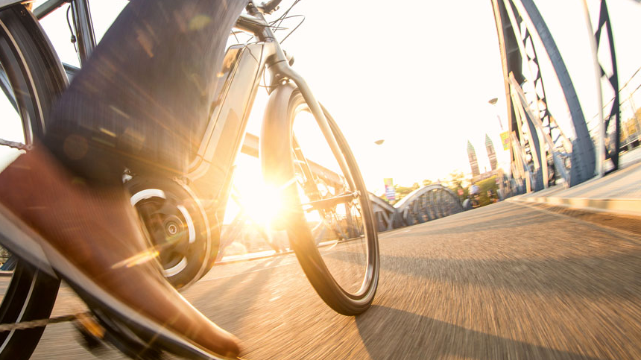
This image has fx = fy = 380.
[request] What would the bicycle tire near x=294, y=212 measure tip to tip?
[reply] 67.0cm
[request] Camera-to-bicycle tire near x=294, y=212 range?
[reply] 105.6cm
